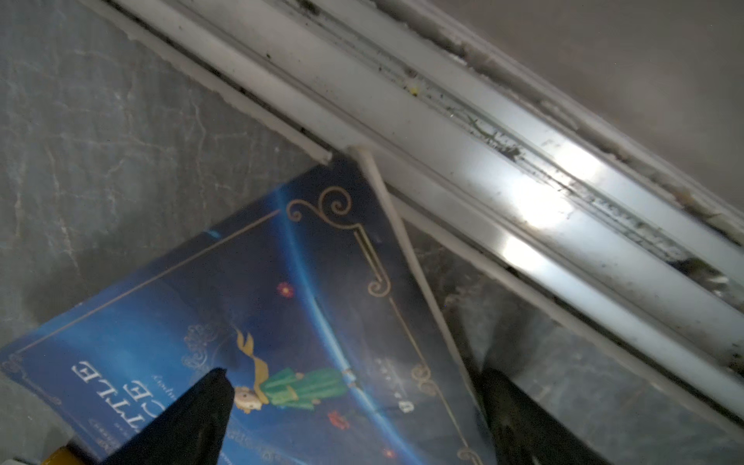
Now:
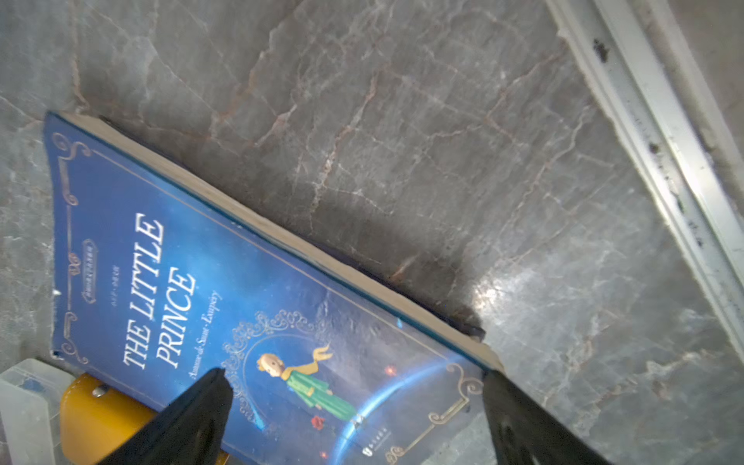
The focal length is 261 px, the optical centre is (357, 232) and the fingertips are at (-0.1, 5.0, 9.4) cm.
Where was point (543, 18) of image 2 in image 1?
[111, 31]
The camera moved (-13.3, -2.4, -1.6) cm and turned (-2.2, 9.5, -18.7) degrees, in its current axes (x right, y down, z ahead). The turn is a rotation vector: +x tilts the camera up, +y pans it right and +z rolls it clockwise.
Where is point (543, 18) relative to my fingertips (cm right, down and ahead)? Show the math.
Same point in image 1: (111, 31)
Lens distortion: small
Without the rotation = (111, 31) rotated by (2.2, -9.5, 18.7) degrees = (106, -116)
Disparity in x = 106 − 543 = -437 px
Pixels from centre = 106 − 357 = -251 px
Depth = (focal length × move right − pixels from centre × move ahead) ÷ disparity = (261 × (-13.3) − (-251) × (-1.6)) ÷ (-437) = (-3471.3 − 401.6) ÷ (-437) = -3872.9 ÷ (-437) = 8.9 cm
Right of the camera ≈ 6.4 cm
Down from the camera ≈ -6.8 cm
From the fingertips = (right, down, depth) − fingertips = (6.4, -6.8, 8.9) − (-0.1, 5.0, 9.4) = (6.5, -11.8, -0.5) cm
Would closing now pinch that exact spot? no
